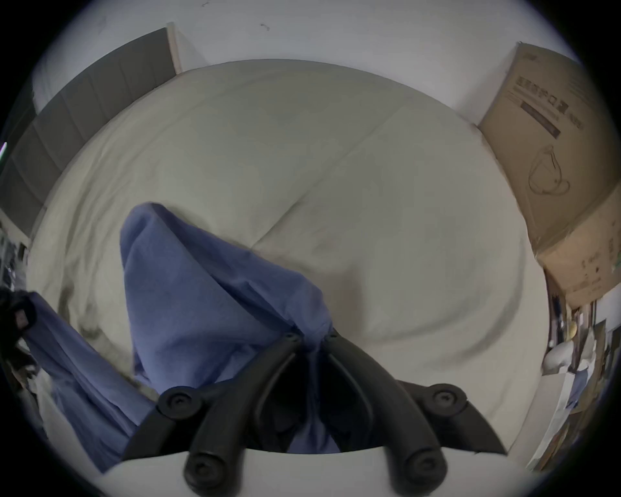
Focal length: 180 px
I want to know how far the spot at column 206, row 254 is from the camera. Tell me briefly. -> Close to 4.6 in.
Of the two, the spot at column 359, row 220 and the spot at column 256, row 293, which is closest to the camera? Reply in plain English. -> The spot at column 256, row 293, by the look of it.
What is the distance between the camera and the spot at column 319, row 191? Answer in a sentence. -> The depth is 5.8 in.
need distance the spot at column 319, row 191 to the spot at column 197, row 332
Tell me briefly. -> Close to 5.4 in.
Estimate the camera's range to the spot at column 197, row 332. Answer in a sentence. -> It's about 3.6 in away.
